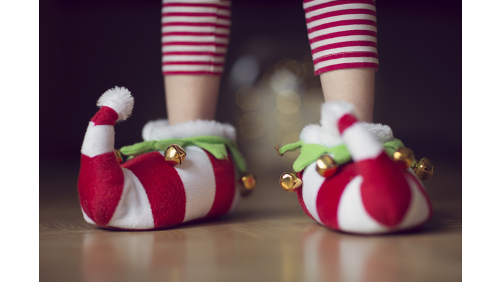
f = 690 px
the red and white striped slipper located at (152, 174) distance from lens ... 27 in
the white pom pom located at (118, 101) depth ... 26 in
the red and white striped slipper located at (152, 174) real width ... 4 in
